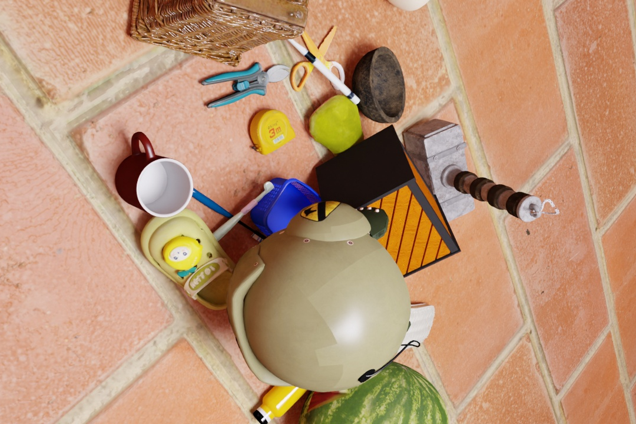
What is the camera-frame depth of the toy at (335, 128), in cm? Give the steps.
Opposite edges: (315, 140), (356, 105)
True size parallel to the image plane ≈ 8.7 cm
Size in the image = √((356 − 315)² + (140 − 105)²) = 54 px
Focal length ≈ 540 px
Depth = focal length × true size ÷ size in the image = 540 × 8.7 ÷ 54 = 87.0 cm
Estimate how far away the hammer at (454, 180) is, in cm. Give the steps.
Opposite edges: (411, 127), (530, 222)
True size parallel to the image plane ≈ 24.8 cm
Size in the image = √((530 − 411)² + (222 − 127)²) = 152 px
Depth = focal length × true size ÷ size in the image = 540 × 24.8 ÷ 152 = 88.1 cm
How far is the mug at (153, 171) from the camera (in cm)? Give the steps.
Opposite edges: (121, 162), (191, 197)
True size parallel to the image plane ≈ 9.9 cm
Size in the image = √((191 − 121)² + (197 − 162)²) = 78 px
Depth = focal length × true size ÷ size in the image = 540 × 9.9 ÷ 78 = 68.5 cm
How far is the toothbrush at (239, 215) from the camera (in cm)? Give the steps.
Opposite edges: (215, 238), (272, 183)
True size parallel to the image plane ≈ 11.5 cm
Size in the image = √((272 − 215)² + (238 − 183)²) = 79 px
Depth = focal length × true size ÷ size in the image = 540 × 11.5 ÷ 79 = 78.6 cm
